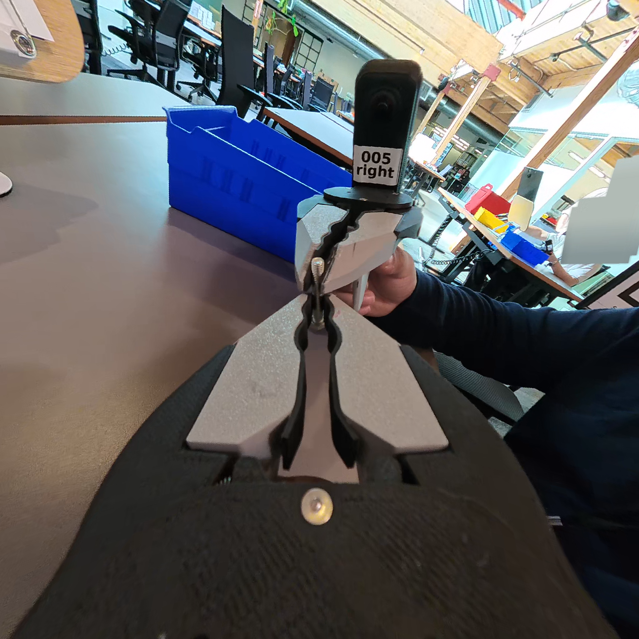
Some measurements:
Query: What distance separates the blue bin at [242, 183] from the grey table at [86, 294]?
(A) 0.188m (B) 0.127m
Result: (A)
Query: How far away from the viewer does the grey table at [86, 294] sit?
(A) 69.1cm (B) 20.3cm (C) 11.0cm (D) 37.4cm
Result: (B)
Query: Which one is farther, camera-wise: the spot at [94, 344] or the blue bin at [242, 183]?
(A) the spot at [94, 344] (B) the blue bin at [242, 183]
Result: (B)
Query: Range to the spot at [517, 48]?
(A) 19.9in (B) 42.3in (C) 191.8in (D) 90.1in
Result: (C)
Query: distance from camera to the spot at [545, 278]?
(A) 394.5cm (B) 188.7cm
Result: (B)
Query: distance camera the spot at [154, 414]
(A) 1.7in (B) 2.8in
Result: (B)
